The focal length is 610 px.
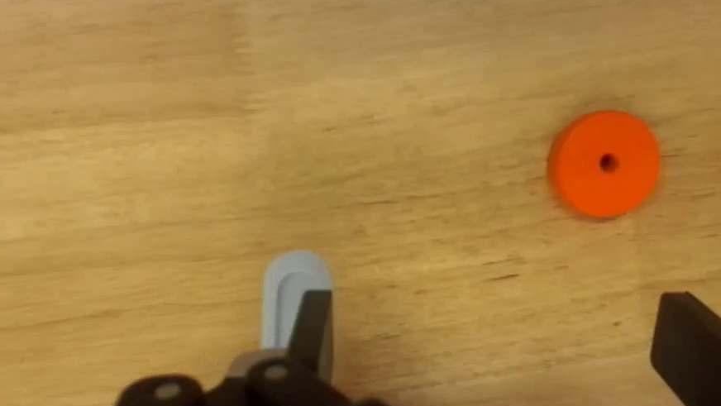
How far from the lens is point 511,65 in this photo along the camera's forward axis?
216 mm

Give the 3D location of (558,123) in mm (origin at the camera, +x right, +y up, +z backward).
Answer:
(71, 28, -219)

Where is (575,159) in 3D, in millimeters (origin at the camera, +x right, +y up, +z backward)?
(75, 15, -210)

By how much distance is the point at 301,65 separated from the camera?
0.704 feet

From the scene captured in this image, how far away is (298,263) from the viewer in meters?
0.17

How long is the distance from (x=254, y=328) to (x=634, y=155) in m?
0.15

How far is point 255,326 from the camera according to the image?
0.22 m

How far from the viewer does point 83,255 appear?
0.22 m

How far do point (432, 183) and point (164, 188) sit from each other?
9.5cm

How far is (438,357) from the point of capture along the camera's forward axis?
226 mm

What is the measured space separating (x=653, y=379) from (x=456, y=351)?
79 millimetres

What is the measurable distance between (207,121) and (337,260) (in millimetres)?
67

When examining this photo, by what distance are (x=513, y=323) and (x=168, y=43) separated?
0.522ft

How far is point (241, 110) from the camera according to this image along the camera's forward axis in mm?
216

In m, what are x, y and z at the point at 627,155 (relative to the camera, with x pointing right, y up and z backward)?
(0.093, 0.017, -0.210)

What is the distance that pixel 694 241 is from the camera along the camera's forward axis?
0.22m

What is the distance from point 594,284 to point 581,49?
0.282 ft

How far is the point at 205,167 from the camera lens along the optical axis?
21.7 centimetres
